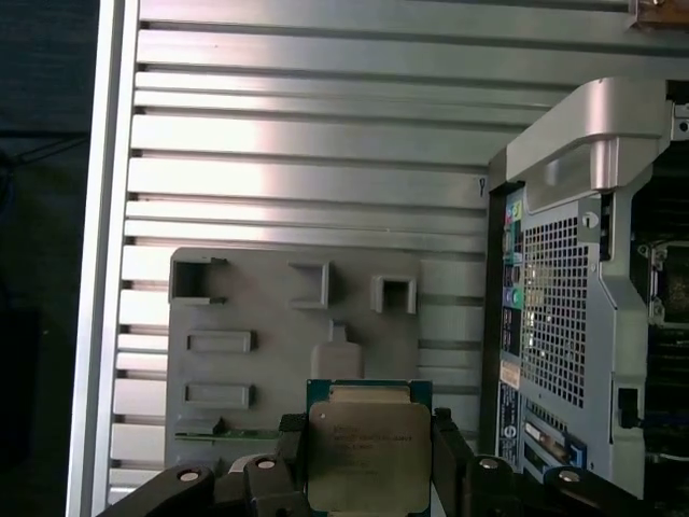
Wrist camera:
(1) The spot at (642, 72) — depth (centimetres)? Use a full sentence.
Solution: From the viewpoint of this photo, the spot at (642, 72) is 39.1 centimetres away.
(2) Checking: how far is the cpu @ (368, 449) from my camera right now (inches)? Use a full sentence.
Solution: Seen from the camera, the cpu @ (368, 449) lies at a depth of 5.8 inches.
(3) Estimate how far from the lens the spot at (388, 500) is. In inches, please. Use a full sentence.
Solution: The z-distance from the camera to the spot at (388, 500) is 5.8 inches.
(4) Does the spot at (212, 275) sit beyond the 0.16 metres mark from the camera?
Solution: yes
